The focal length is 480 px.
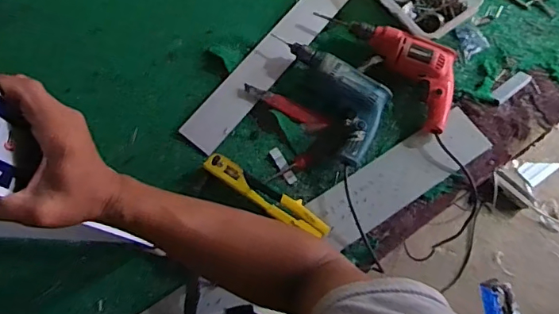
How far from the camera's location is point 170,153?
0.872 metres

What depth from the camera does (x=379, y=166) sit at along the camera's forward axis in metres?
0.877

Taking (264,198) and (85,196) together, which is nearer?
(85,196)

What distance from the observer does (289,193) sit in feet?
2.815

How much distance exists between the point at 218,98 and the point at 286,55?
15.6cm

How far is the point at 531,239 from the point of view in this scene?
152.7 cm

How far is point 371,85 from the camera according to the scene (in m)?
0.888

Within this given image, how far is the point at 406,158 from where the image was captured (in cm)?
88.6

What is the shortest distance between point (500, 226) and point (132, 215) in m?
1.379

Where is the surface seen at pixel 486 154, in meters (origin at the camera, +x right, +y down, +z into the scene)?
(0.382, -0.005, 0.888)

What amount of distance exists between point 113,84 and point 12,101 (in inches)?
22.95

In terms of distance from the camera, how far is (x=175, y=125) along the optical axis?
2.921 ft

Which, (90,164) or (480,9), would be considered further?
(480,9)

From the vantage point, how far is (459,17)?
94.3 centimetres

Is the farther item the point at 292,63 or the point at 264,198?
the point at 292,63

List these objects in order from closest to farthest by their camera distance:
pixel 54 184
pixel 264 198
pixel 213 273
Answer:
pixel 54 184
pixel 213 273
pixel 264 198

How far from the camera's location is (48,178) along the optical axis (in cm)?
37.0

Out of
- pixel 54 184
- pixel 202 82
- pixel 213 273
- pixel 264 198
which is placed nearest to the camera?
pixel 54 184

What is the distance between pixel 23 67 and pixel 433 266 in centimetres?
119.8

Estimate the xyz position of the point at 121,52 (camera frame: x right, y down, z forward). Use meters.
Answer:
(-0.308, -0.203, 0.934)

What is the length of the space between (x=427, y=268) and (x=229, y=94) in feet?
2.852

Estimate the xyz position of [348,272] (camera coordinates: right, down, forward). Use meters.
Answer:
(0.065, 0.108, 0.448)

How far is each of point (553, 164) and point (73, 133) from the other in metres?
1.591
